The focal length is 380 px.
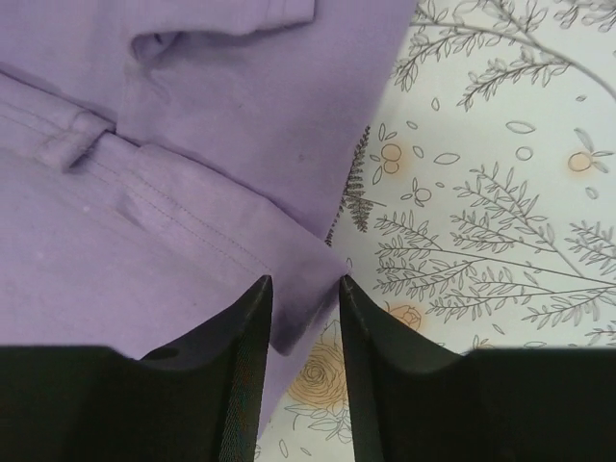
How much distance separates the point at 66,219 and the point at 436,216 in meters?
0.194

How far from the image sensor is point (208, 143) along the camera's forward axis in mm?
179

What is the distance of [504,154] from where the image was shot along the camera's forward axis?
0.163 meters

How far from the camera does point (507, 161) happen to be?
16.3 centimetres

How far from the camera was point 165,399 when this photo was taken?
49mm

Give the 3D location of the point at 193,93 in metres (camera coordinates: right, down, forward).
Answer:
(-0.053, -0.066, 0.175)

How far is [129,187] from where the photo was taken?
6.93 inches

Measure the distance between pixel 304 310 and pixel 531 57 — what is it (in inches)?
5.51

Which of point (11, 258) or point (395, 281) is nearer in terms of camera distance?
point (395, 281)

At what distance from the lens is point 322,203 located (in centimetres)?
17.7

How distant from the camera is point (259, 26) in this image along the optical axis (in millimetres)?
154

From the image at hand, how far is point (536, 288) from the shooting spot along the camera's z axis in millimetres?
173

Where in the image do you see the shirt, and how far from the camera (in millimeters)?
(193, 192), 173 millimeters

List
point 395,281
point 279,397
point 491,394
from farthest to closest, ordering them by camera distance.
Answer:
point 279,397, point 395,281, point 491,394

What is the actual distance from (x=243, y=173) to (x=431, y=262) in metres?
0.099

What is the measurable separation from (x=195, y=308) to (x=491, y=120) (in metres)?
0.165

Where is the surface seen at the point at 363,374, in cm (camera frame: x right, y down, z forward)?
(1.3, 3.3, 8.9)

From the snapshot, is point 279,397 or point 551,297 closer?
point 551,297
